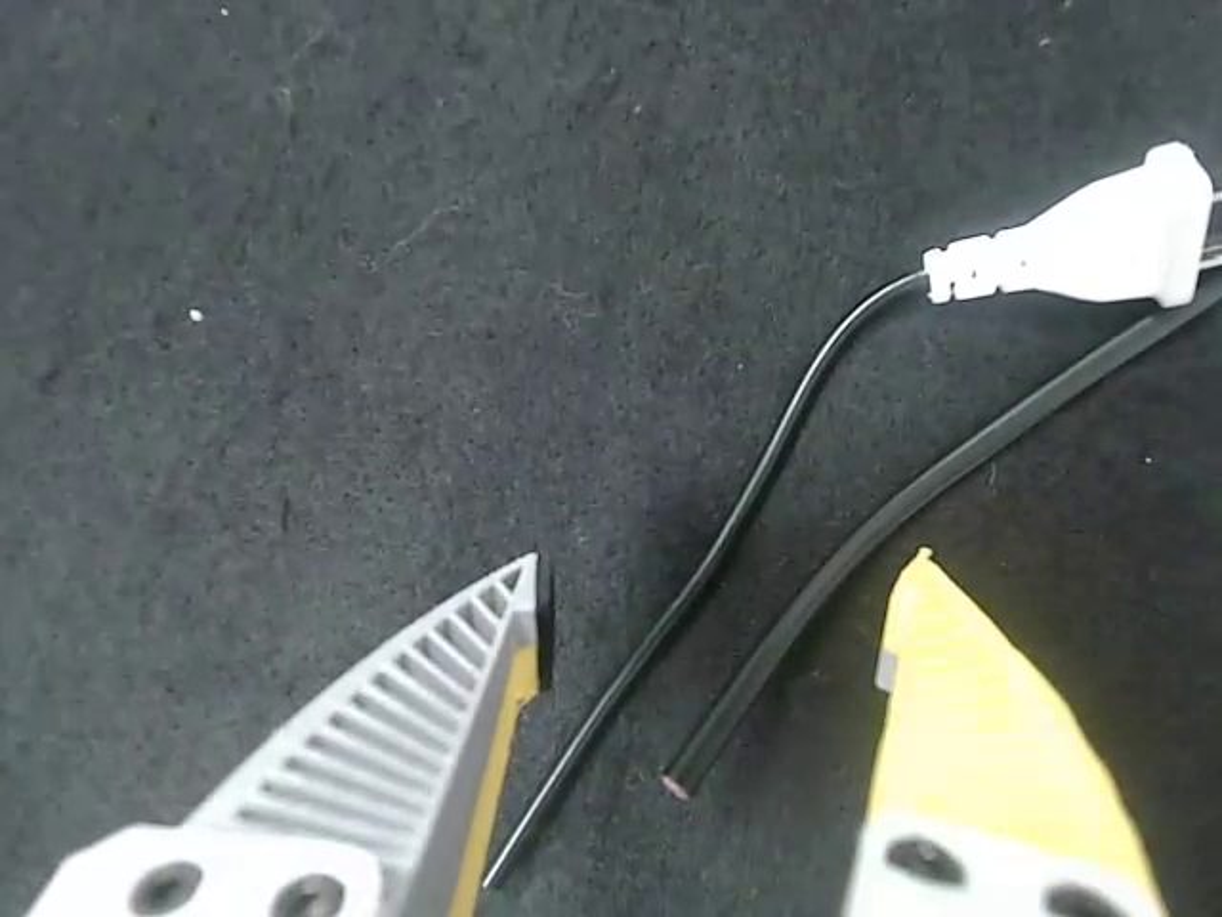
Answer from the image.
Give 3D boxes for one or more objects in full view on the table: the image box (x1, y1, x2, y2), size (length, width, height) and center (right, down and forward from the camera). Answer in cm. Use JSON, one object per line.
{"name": "white power plug", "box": [924, 143, 1214, 308], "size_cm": [3.8, 2.2, 2.0], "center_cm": [7.3, -3.1, 14.1]}

